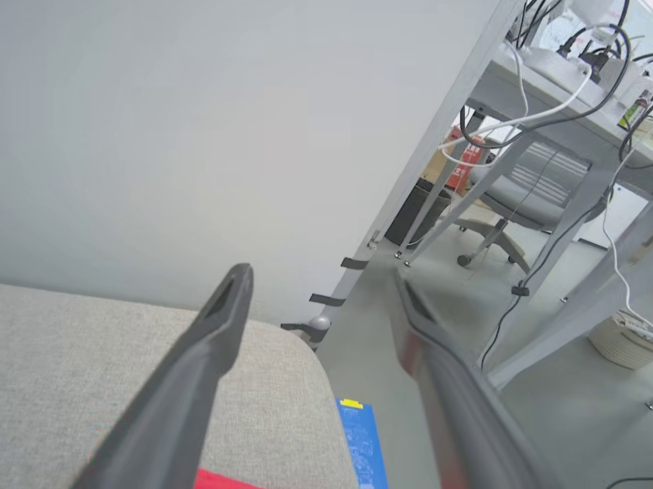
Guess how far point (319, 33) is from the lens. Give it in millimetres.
381
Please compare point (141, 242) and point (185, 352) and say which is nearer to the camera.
point (185, 352)
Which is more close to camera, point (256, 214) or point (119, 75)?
point (119, 75)
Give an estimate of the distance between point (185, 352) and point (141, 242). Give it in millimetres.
482
